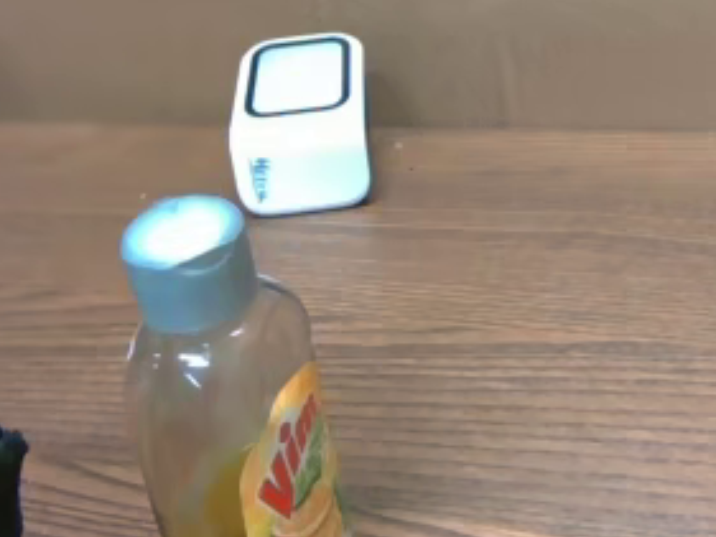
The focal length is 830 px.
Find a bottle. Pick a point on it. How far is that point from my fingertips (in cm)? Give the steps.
Where the fingertips would meet: pixel (454, 467), depth ≈ 9.5 cm
Bottle: pixel (222, 395), depth ≈ 21.2 cm
Ahead = object depth - fingertip depth = 21.2 - 9.5 = 11.7 cm
Right of the fingertips ≈ -6.0 cm
Down from the fingertips ≈ 2.5 cm
Straight-line distance = √(ahead² + right² + down²) = √(11.7² + (-6.0)² + 2.5²) = 13.4 cm
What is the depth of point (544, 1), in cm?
60.6
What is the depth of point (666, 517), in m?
0.307
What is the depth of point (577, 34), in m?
0.611
